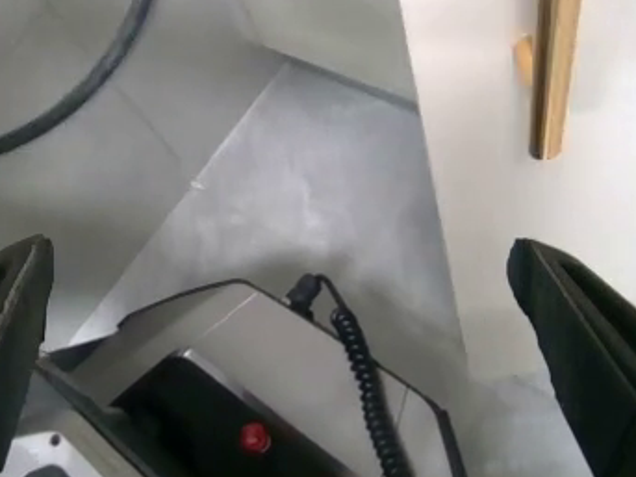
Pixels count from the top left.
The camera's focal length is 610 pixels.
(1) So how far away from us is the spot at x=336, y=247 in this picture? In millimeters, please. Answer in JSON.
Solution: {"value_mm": 899}
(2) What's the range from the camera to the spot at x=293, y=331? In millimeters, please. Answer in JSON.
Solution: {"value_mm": 746}
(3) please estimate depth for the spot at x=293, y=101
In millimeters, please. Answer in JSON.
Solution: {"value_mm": 1007}
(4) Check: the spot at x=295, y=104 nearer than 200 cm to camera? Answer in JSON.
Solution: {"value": true}
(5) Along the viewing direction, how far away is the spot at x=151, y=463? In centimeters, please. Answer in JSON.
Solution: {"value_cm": 51.6}
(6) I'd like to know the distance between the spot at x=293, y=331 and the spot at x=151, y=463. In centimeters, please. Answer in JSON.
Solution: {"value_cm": 27.2}
